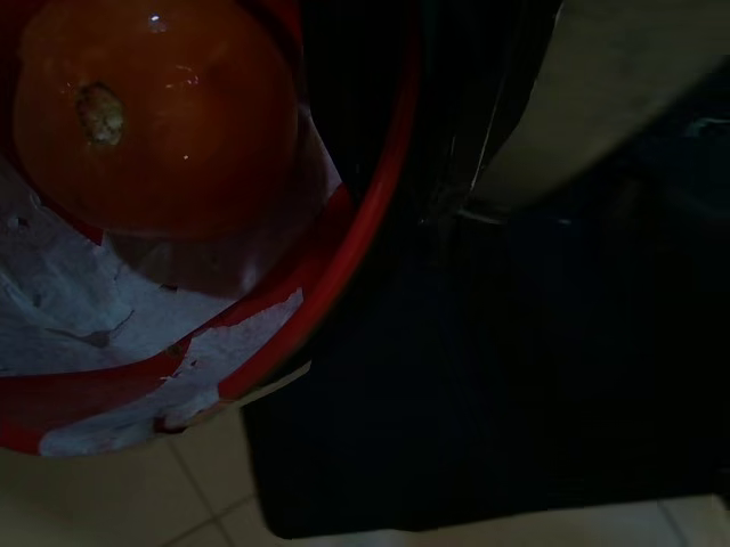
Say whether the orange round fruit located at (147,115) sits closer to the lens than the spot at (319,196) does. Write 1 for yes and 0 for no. 1
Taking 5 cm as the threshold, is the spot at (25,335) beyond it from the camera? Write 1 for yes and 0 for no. 1
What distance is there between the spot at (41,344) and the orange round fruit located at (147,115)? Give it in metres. 0.064 m
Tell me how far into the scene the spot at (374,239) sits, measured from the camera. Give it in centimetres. Roughly 6.1 cm.
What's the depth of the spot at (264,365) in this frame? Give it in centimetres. Roughly 6.4 cm from the viewpoint.
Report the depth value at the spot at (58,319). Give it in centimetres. The camera is 11.5 cm from the spot at (58,319).
